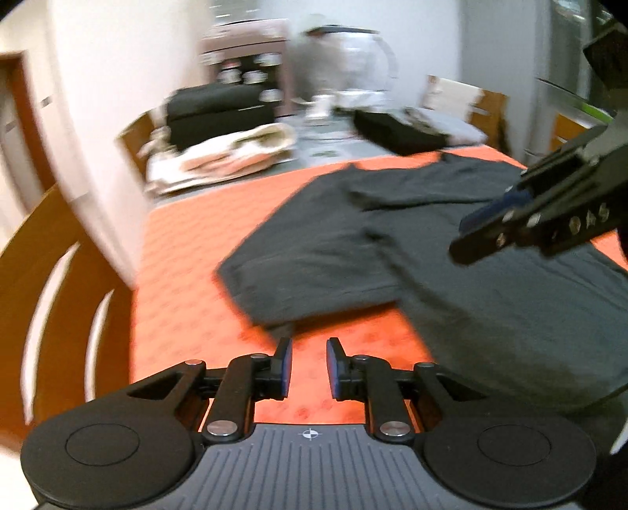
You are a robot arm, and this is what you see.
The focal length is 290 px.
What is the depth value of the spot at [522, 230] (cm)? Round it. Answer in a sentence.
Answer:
In this image, the depth of the spot at [522, 230] is roughly 13 centimeters.
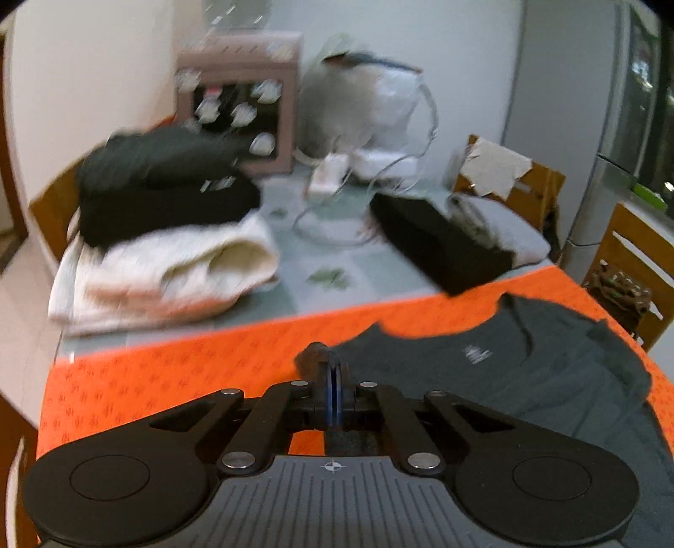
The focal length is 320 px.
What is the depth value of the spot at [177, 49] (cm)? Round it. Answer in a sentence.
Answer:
In this image, the depth of the spot at [177, 49] is roughly 44 centimeters.
